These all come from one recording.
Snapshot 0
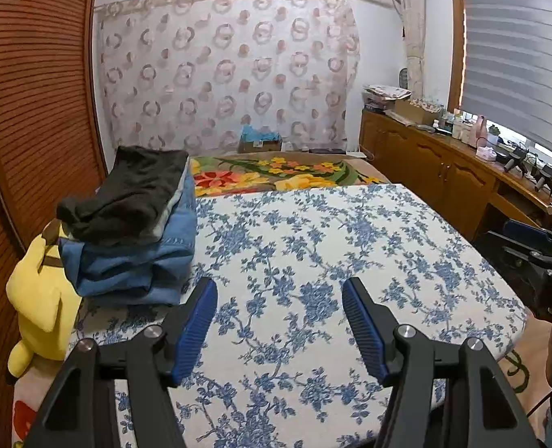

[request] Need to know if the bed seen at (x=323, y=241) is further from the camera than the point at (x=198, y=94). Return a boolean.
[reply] false
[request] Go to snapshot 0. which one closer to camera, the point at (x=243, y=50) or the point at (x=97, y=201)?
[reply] the point at (x=97, y=201)
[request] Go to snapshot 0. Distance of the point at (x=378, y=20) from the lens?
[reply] about 1.62 meters
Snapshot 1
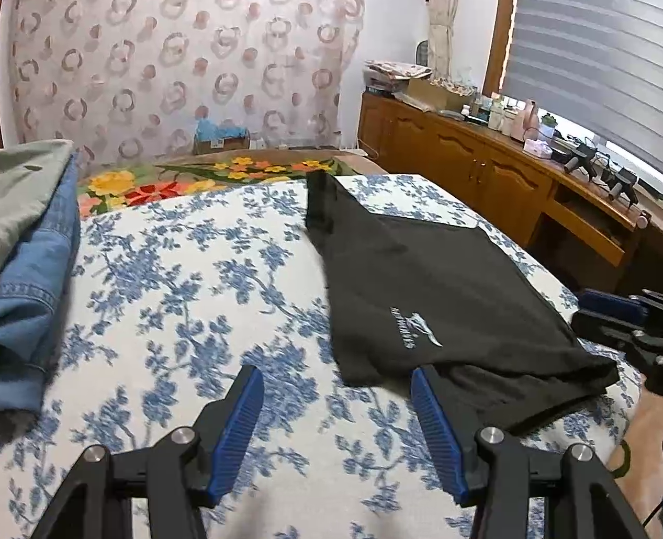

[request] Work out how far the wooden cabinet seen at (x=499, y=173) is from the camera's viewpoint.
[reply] about 1.26 meters
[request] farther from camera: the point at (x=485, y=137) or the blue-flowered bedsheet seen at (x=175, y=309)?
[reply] the point at (x=485, y=137)
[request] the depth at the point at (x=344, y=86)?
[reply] about 1.99 meters
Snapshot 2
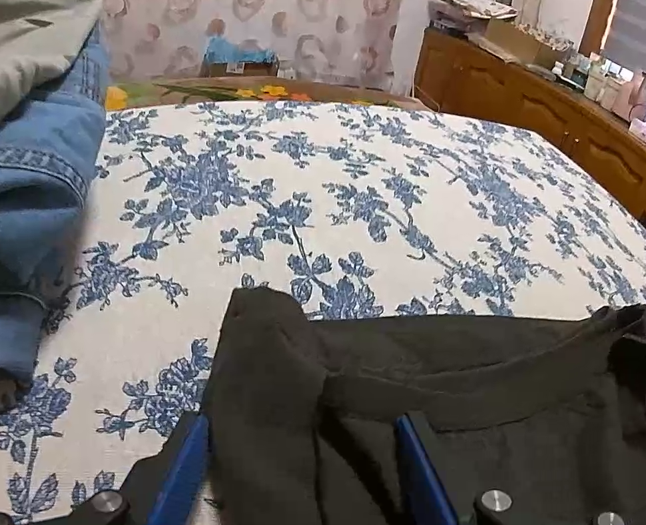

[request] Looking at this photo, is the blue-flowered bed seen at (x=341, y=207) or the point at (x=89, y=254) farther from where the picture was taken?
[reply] the blue-flowered bed seen at (x=341, y=207)
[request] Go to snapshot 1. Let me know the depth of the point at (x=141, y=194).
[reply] about 0.99 meters
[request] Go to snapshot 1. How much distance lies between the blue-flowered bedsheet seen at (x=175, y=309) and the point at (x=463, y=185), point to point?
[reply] about 1.54 meters
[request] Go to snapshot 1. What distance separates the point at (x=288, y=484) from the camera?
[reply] about 0.14 meters
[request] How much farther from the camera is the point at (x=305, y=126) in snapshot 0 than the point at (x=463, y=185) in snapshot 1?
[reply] 0.63 meters
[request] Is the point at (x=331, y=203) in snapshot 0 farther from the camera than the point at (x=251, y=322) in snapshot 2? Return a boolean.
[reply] true
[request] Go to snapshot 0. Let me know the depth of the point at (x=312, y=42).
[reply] about 1.69 meters
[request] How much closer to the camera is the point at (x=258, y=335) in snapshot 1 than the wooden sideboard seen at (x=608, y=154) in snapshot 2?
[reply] 0.91 meters
